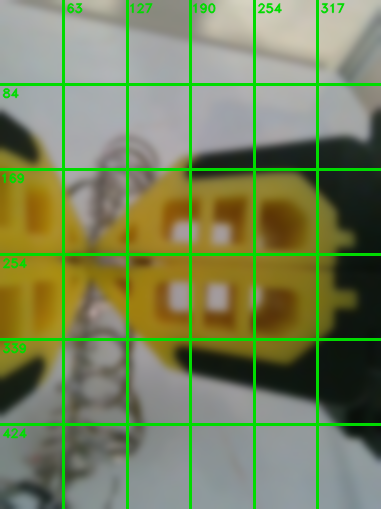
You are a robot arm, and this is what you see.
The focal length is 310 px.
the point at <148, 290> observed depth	7.8 centimeters
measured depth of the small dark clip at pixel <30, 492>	18.1 centimeters
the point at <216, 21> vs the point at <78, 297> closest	the point at <78, 297>
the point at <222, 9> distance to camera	52.2 centimeters
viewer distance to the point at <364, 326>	5.9 centimeters
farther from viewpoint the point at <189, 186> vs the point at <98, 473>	the point at <98, 473>
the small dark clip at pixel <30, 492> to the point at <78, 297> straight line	17.4 centimeters
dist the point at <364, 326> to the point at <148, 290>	4.8 centimeters
